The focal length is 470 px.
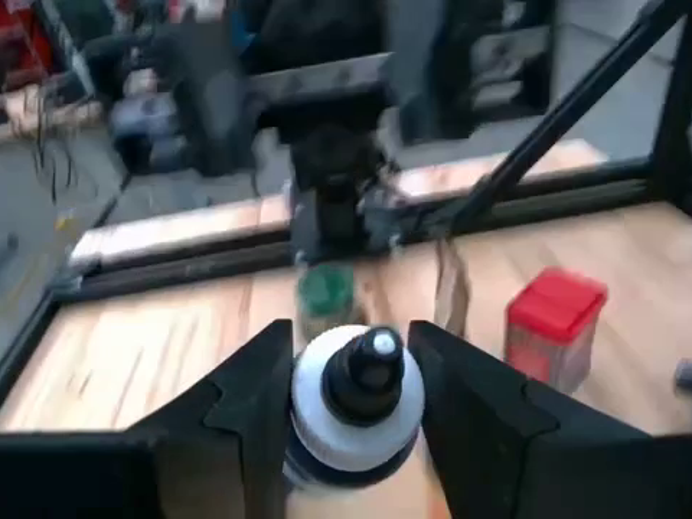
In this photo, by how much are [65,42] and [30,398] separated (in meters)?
3.546

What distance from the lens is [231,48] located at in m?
0.167

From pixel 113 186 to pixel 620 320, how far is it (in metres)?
3.151

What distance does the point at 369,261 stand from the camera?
532 mm

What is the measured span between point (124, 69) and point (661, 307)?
0.449 meters

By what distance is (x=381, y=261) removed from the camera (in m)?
0.529

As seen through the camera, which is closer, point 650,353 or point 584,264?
point 650,353

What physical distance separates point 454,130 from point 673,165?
1.493 ft

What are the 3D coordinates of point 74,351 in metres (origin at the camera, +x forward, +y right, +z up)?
(0.480, -0.294, -0.099)

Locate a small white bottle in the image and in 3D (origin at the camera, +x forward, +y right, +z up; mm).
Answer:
(353, 404), at (85, 1, -26)

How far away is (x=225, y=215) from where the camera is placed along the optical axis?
2.159 feet

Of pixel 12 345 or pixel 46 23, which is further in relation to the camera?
pixel 46 23

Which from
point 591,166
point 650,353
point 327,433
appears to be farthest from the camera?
point 591,166

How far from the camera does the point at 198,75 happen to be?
16.6cm

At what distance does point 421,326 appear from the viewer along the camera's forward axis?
0.102 m

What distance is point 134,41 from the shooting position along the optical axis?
0.608ft

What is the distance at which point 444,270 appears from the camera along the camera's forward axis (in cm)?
35.9

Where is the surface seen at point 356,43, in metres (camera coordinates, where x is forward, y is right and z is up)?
(0.194, 0.004, 0.089)
